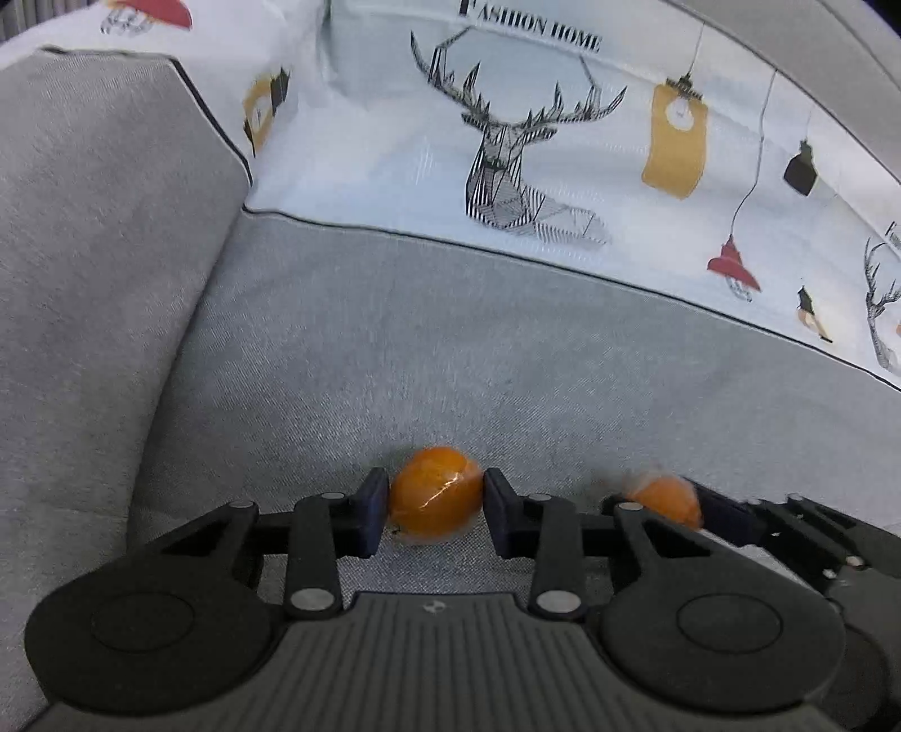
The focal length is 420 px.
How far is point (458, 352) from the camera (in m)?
0.232
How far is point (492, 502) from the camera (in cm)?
12.2
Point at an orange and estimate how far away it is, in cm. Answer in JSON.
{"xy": [436, 494], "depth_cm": 14.0}
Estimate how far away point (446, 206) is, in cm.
29.9
